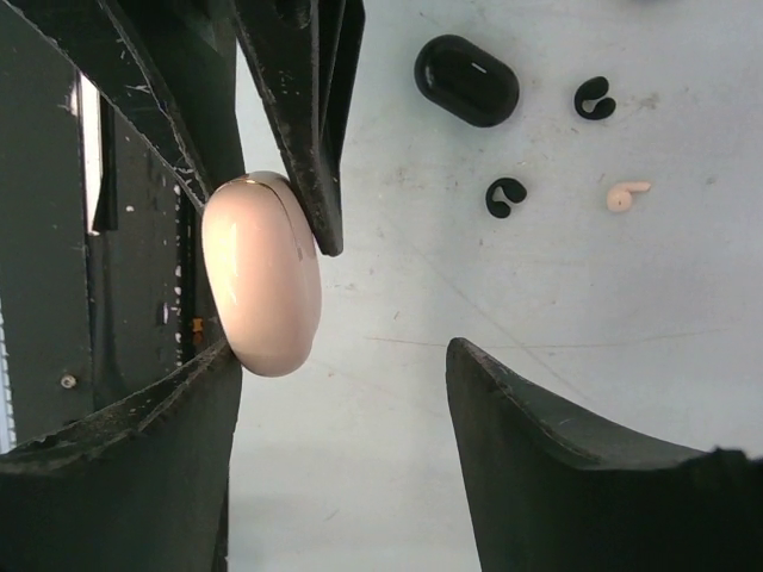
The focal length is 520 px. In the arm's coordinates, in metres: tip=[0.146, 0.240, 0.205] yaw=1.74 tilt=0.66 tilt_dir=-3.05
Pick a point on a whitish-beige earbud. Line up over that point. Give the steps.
Whitish-beige earbud: pixel (258, 244)
Going straight down, the gripper lands at: (329, 247)
Error right in the image ≈ -0.022 m
Error up in the image ≈ 0.032 m
Image right, in the arm's axes = (cos(yaw), sin(yaw)) = (cos(1.74), sin(1.74)) = (-0.168, 0.986)
Image up, in the arm's axes = (-sin(yaw), cos(yaw)) = (-0.986, -0.168)
Move = error right × image right + error up × image up = -0.022 × (-0.168, 0.986) + 0.032 × (-0.986, -0.168) = (-0.028, -0.027) m
Target = tip + move = (0.146, 0.240) + (-0.028, -0.027) = (0.118, 0.213) m
Distance to move = √((-0.028)² + (-0.027)²) = 0.039 m
Lined up before moving (within 0.02 m)? 0.039 ≥ 0.02, so no
